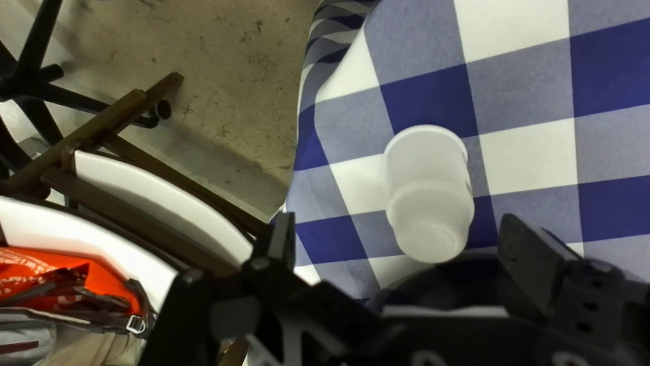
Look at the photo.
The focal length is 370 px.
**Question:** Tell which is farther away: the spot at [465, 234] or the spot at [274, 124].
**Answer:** Looks like the spot at [274, 124].

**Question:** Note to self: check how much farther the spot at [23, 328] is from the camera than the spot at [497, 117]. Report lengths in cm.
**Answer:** Looks like 44.4cm.

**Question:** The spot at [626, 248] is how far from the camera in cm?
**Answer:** Roughly 21.4cm from the viewpoint.

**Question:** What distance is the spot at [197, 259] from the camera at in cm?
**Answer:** Looks like 79.8cm.

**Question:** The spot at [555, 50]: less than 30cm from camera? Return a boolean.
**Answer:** true

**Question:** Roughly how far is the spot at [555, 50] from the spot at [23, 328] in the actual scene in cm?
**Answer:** I'd say 83.8cm.

